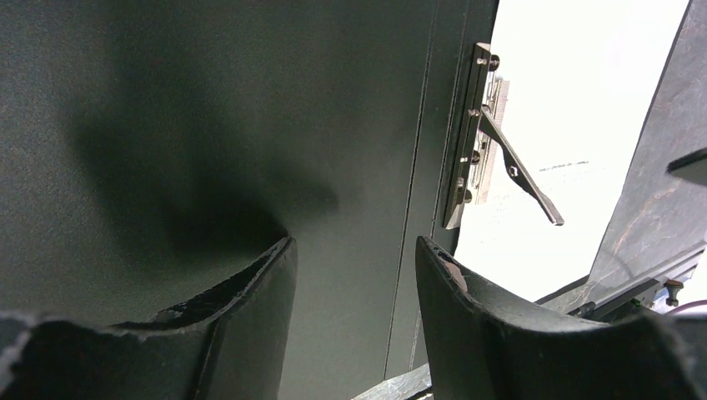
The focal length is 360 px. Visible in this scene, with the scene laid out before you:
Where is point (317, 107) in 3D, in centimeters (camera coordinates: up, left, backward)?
(3.6, 1.6, -14.0)

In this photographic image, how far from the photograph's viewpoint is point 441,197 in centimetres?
19.7

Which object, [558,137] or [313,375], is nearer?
[313,375]

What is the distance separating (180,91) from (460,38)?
0.123 metres

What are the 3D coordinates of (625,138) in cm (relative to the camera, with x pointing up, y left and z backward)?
(5.2, -22.1, -29.5)

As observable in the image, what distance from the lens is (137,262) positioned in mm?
124

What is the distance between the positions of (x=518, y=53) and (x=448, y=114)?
55 mm

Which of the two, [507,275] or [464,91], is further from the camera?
[507,275]

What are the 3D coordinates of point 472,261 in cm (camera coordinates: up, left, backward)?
(-3.9, -7.4, -23.5)

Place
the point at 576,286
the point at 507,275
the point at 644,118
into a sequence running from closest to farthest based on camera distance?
the point at 507,275
the point at 644,118
the point at 576,286

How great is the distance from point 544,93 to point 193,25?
0.633 feet

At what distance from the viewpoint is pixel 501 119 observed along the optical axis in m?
0.199

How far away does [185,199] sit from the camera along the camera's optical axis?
0.410 feet

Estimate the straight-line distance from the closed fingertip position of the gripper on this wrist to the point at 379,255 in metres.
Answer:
0.041

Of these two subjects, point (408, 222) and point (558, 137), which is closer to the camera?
point (408, 222)

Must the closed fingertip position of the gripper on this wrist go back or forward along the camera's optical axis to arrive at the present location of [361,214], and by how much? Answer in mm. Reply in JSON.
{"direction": "forward", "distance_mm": 22}

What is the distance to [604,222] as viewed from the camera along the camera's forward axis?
33.2 cm

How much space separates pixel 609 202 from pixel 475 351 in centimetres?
32.2

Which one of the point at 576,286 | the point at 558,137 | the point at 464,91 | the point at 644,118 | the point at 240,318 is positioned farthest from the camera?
the point at 576,286

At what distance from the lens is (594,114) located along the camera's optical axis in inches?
10.02

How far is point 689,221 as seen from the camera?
19.31 inches

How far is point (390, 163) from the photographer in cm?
17.0

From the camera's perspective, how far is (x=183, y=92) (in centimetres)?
11.3

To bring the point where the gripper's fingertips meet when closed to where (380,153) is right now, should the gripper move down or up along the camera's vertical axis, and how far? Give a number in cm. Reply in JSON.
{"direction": "up", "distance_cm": 4.0}

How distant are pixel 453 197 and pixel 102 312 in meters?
0.165

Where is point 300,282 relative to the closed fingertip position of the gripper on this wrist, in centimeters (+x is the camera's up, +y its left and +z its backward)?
(-1.9, 2.5, -1.6)
